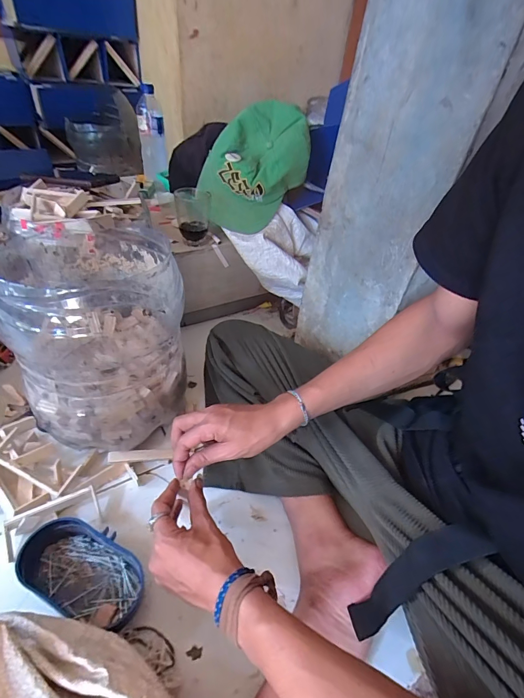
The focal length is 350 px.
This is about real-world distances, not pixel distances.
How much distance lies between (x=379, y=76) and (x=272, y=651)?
643 mm

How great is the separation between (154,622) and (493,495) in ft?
1.32

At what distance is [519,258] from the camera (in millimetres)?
252

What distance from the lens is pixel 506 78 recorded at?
0.35m

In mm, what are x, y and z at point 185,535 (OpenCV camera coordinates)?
(-80, 194, 367)

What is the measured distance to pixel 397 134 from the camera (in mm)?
463

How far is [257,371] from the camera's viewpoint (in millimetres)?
581

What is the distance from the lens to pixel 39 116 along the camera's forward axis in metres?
1.09

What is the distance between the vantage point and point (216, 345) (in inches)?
24.30

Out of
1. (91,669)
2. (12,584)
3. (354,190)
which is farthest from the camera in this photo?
(354,190)

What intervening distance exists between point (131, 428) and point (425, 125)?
56.0 centimetres

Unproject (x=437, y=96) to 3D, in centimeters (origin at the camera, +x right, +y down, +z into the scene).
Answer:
(20.2, -29.2, 40.7)

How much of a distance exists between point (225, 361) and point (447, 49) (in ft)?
1.60

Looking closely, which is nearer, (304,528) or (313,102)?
(304,528)

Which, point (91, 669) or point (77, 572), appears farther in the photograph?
point (77, 572)

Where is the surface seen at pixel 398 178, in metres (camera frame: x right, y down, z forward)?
(0.184, -0.231, 0.475)

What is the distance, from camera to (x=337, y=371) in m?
0.45

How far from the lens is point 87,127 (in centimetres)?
99.4

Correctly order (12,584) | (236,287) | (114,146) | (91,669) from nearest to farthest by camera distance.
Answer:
(91,669) → (12,584) → (236,287) → (114,146)

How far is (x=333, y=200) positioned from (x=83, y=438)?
539 millimetres

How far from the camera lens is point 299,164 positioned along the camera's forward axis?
0.69m

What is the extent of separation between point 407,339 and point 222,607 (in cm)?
34.6
